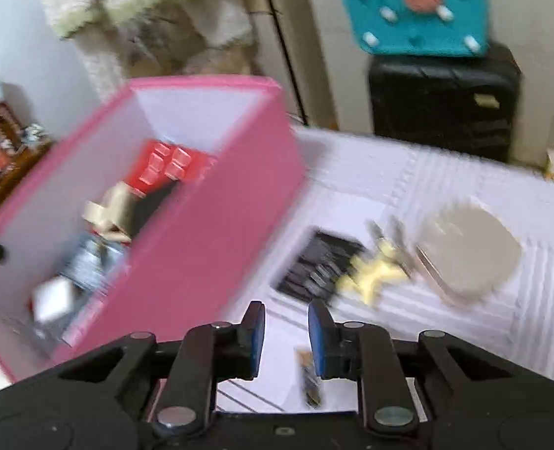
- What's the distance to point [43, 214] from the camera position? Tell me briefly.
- Looks like 32.5 cm.
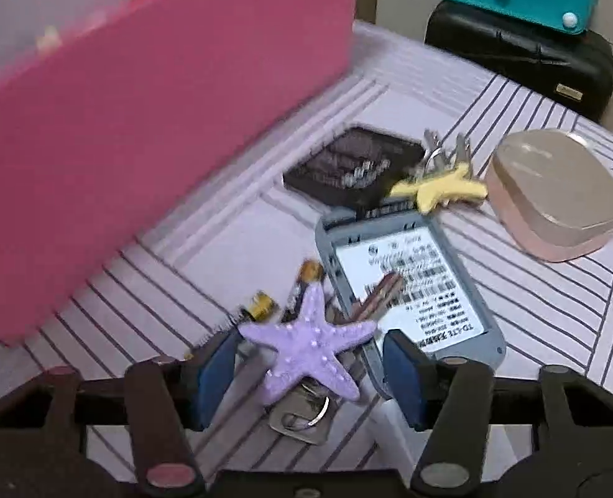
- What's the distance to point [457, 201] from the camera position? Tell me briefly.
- Looks like 24.2 cm.
